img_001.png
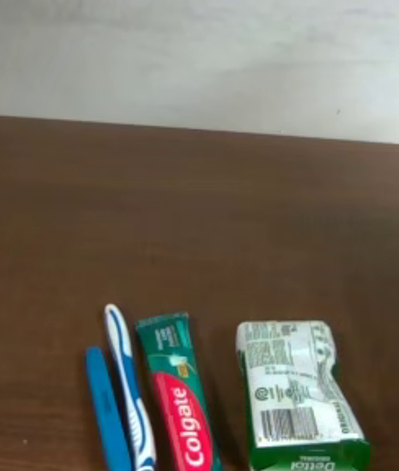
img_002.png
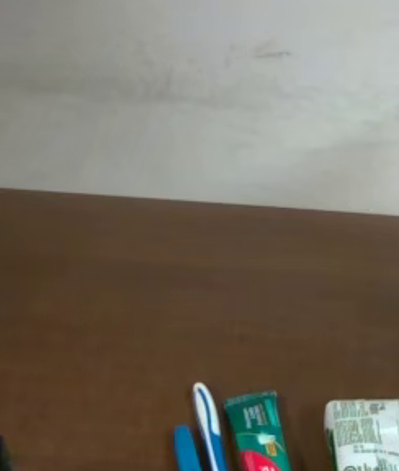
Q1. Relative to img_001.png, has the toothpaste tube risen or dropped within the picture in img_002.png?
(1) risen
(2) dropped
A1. (2) dropped

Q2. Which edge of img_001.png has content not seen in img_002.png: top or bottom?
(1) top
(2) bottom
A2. (2) bottom

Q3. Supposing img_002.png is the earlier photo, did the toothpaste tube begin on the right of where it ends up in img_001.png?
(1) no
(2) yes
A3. (2) yes

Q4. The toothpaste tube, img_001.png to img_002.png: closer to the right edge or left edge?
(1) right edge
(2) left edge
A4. (1) right edge

